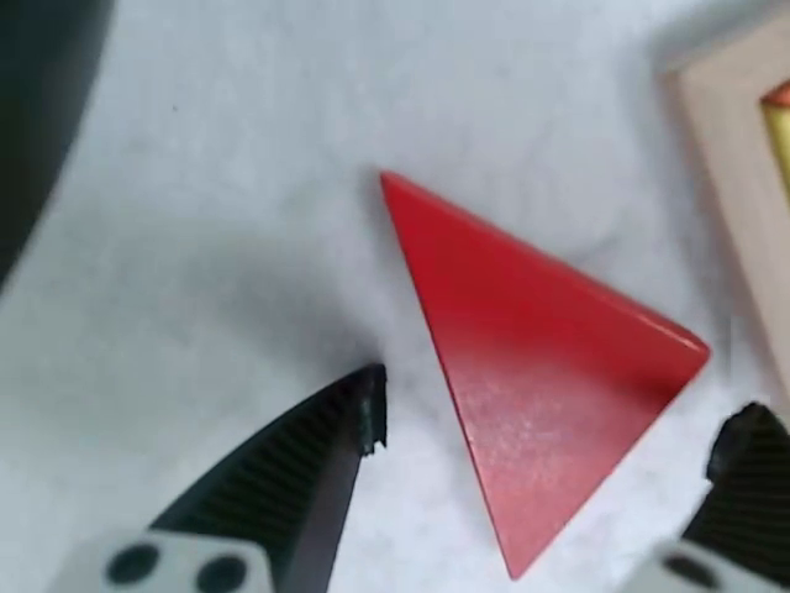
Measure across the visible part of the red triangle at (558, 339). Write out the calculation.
Real size ~ 4.4 cm
Endpoints: (444, 377), (649, 309)
Apparent size = sqrt((649 - 444)**2 + (377 - 309)**2) = 216 px
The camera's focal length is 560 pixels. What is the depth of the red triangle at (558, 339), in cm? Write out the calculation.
Distance from the camera = focal length * real size / apparent size = 560 * 4.4 / 216 = 11.4 cm
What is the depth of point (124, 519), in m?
0.141
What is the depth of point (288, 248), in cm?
11.2
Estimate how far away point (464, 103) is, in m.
0.100
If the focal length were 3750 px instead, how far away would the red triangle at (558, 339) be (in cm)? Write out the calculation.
Distance from the camera = focal length * real size / apparent size = 3750 * 4.4 / 216 = 76.4 cm
